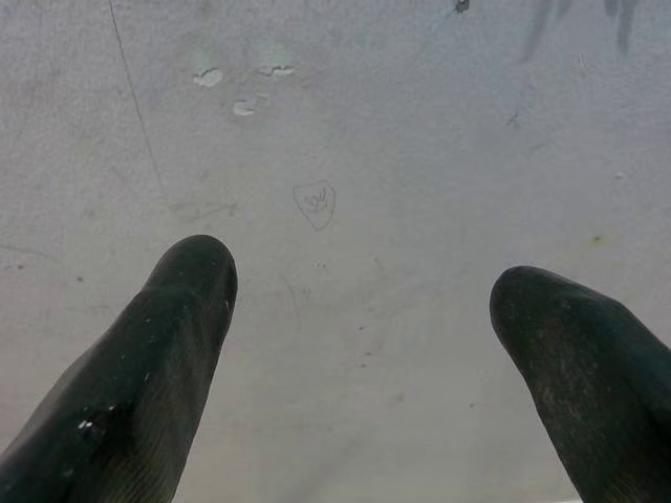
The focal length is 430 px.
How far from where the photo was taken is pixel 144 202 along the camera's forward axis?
1.432ft

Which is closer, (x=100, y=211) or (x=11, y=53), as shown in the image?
(x=11, y=53)

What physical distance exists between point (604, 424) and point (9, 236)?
547 millimetres

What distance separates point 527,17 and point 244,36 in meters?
0.245

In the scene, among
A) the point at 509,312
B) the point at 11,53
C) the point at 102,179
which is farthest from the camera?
the point at 102,179

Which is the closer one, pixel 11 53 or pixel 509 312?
pixel 509 312

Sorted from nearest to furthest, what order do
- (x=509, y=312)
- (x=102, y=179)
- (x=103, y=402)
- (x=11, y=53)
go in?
(x=103, y=402) → (x=509, y=312) → (x=11, y=53) → (x=102, y=179)

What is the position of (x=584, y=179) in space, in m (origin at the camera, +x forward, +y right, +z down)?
(0.473, 0.272, -0.080)

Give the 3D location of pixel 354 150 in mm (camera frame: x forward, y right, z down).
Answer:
(422, 15, -100)

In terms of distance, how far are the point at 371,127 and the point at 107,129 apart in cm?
24.3

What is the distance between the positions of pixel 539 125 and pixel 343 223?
0.735 ft

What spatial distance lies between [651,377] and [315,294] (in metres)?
0.477

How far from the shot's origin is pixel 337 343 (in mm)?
584

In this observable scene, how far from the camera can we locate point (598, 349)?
6.9 centimetres

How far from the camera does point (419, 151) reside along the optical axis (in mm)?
430

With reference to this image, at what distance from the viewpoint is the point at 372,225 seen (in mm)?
478

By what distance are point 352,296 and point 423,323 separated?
4.38 inches

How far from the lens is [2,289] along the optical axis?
19.22 inches

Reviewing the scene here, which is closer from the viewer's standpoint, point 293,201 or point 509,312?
point 509,312

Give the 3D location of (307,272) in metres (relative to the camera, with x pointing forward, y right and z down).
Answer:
(0.510, -0.038, 0.026)

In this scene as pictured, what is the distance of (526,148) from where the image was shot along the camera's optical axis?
442 mm

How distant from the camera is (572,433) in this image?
0.241 feet

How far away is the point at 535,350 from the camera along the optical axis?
3.35 inches
